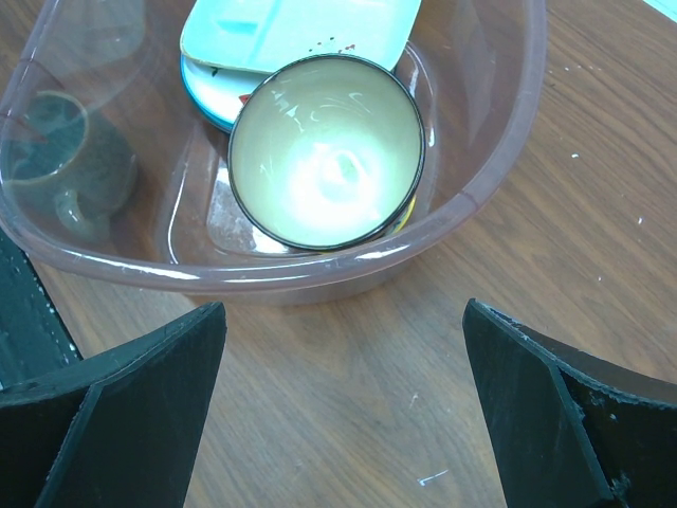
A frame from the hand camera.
Tell me how far into the scene point column 110, row 439 sits, measured from the camera. Tell me briefly.
Answer: Close to 7.8 centimetres.
Camera-to-point column 449, row 33 range? Tell me briefly.
Answer: Point column 449, row 33 sits about 40.7 centimetres away.
Point column 110, row 439 is how far from point column 365, row 47? Tell me briefly.
Answer: About 37.6 centimetres.
Is the camera more than 20 centimetres away from point column 252, row 300? True or false?
Answer: True
How far is point column 365, row 47 from where the picture was taken? Tell me briefly.
Answer: Its depth is about 37.2 centimetres.
